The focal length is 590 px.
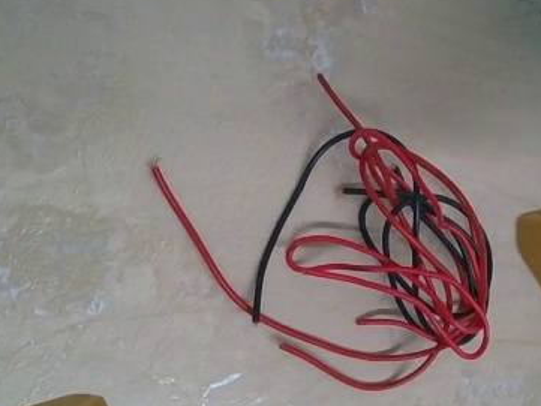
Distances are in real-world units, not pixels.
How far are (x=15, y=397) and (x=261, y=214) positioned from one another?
0.414 feet

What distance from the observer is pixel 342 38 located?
1.016 feet

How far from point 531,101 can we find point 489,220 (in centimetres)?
9.3

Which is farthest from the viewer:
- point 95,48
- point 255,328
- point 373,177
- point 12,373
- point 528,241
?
point 373,177

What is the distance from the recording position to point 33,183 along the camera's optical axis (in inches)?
9.33

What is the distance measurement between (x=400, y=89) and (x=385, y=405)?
175 millimetres

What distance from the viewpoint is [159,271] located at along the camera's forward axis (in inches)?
10.17

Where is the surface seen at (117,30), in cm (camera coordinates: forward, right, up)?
(25.5, -6.5, 7.3)

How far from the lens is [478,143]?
354 millimetres

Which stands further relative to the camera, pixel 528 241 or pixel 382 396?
pixel 382 396

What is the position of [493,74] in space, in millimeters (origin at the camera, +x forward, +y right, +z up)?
(364, 144, 83)

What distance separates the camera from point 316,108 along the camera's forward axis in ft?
0.985

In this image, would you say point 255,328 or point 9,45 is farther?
point 255,328

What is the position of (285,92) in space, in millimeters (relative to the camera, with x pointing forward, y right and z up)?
(292, 8, 55)

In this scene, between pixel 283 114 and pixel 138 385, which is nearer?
pixel 138 385

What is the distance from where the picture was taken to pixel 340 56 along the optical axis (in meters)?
0.308

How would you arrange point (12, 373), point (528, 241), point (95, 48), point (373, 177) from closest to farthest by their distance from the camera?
1. point (528, 241)
2. point (12, 373)
3. point (95, 48)
4. point (373, 177)

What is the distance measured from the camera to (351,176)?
1.009ft

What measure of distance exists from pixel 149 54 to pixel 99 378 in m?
0.138

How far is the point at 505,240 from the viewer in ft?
1.184

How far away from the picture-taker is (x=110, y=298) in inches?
9.76

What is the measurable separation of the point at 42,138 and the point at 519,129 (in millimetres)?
288

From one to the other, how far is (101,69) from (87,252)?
7.6cm
